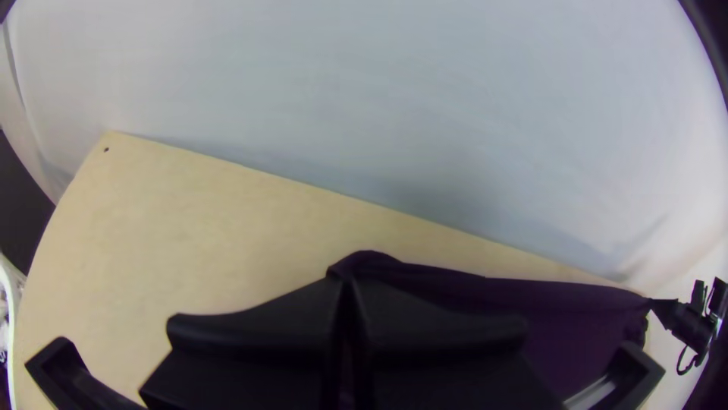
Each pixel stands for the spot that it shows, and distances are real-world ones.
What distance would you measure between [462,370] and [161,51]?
0.243 metres

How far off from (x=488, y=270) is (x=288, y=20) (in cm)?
26.4

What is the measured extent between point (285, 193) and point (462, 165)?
15.3 cm

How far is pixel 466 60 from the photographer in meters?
0.134

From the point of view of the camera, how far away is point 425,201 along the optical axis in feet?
0.818

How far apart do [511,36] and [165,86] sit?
260mm

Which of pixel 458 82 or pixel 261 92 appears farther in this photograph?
pixel 261 92

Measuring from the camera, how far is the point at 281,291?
0.173 metres

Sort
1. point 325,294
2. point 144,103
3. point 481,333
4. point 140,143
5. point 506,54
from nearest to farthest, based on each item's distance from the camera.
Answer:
point 481,333 → point 325,294 → point 506,54 → point 144,103 → point 140,143

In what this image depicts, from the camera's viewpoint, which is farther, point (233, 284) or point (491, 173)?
point (491, 173)

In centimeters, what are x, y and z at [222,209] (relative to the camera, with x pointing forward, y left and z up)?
(19.4, 9.8, 0.0)

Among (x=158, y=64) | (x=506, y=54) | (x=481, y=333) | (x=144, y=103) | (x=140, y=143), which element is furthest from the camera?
(x=140, y=143)

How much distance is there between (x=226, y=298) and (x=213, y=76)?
161 mm

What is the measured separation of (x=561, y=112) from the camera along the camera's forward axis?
142 millimetres

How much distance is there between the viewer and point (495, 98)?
15.1 cm

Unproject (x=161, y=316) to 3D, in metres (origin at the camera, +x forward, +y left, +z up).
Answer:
(0.139, 0.129, -0.075)

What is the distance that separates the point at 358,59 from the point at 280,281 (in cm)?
15.8

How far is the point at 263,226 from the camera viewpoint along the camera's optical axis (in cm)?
19.5

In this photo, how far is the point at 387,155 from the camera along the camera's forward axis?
21.0cm

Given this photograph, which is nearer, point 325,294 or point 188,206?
point 325,294

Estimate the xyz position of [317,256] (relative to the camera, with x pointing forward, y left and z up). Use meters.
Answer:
(0.193, 0.021, -0.035)

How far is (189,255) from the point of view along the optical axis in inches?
6.60

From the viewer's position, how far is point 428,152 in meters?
0.203
